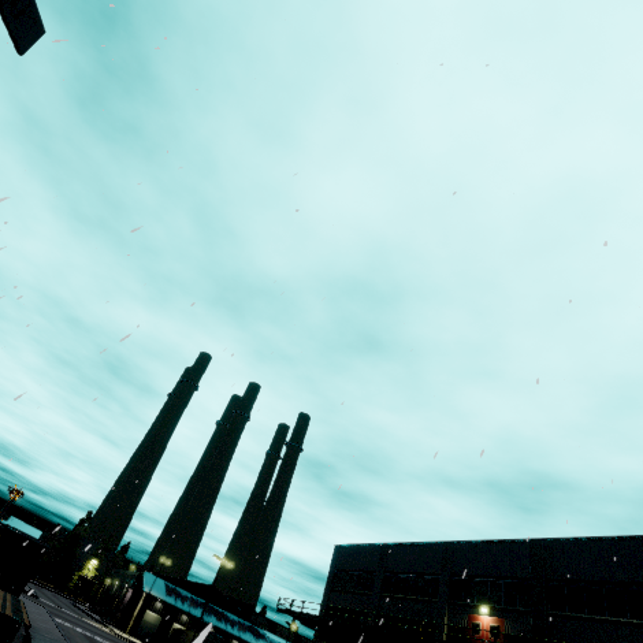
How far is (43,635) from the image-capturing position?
25.0 metres

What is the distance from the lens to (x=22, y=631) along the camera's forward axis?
27191 mm

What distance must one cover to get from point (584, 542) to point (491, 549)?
701 cm

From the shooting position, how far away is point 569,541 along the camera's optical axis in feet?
102

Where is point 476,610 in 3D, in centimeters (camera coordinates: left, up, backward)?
(-1038, -1957, -3396)

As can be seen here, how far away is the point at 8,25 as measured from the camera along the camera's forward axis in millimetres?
2393

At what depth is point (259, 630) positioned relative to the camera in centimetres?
8199

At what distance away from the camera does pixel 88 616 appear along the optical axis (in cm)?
7421

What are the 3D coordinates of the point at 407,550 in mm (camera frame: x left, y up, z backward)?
(-7132, -19747, -42253)

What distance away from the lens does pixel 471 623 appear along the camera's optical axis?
33.7 metres

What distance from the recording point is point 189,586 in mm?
78719

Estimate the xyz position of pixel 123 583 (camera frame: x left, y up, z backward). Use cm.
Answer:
(3684, -4679, -8292)

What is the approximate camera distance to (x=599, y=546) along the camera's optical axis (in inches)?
1163
